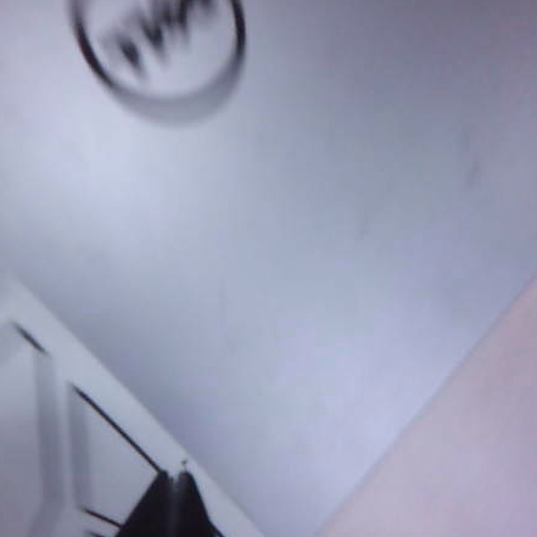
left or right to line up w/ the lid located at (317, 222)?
right

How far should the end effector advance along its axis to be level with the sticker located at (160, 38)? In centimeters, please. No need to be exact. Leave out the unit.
6

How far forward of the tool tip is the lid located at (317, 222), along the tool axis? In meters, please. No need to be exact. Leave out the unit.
0.06

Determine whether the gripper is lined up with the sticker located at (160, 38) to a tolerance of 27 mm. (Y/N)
N

